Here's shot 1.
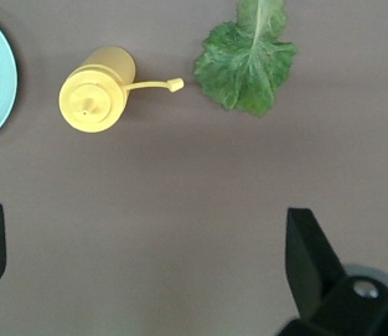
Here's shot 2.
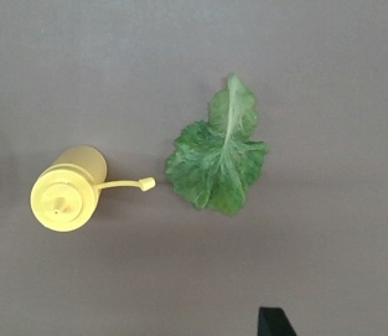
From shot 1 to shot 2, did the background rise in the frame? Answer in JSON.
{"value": "no"}
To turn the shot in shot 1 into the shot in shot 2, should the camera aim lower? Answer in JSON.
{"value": "no"}
